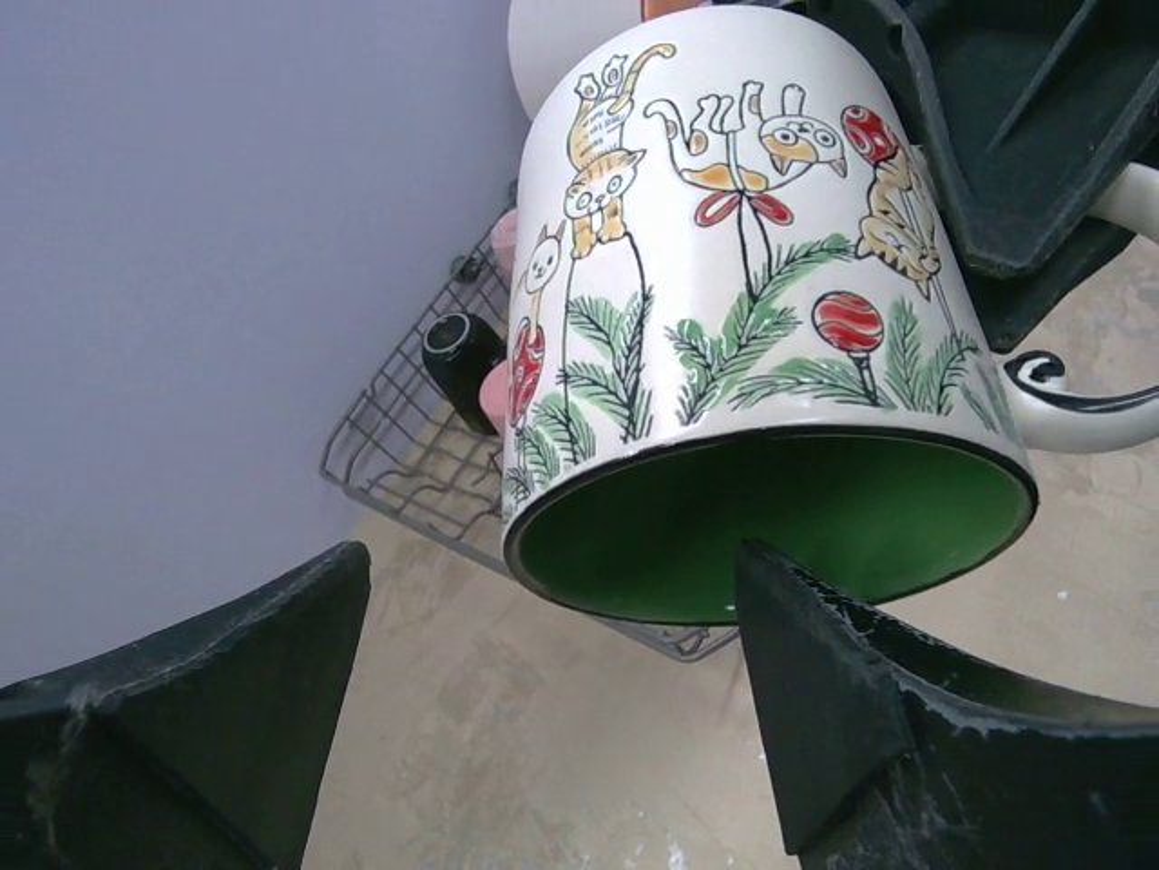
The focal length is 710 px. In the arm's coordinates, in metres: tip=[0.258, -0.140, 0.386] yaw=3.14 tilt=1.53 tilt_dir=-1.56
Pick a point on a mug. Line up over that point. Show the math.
Mug: at (747, 348)
Spot straight below the gripper: (549, 559)
Error right in the picture ~ 0.053 m
Error up in the picture ~ 0.003 m
Picture right, in the arm's axes = (cos(yaw), sin(yaw)) = (cos(3.14), sin(3.14)) = (-1.000, 0.002)
Picture up, in the arm's axes = (-sin(yaw), cos(yaw)) = (-0.002, -1.000)
Move = error right * picture right + error up * picture up = 0.053 * (-1.000, 0.002) + 0.003 * (-0.002, -1.000) = (-0.053, -0.003) m
New position = tip + move = (0.258, -0.140) + (-0.053, -0.003) = (0.205, -0.143) m
Distance to move = sqrt((-0.053)**2 + (-0.003)**2) = 0.053 m
Lined up before the move (within 0.02 m)? 0.053 >= 0.02, so no
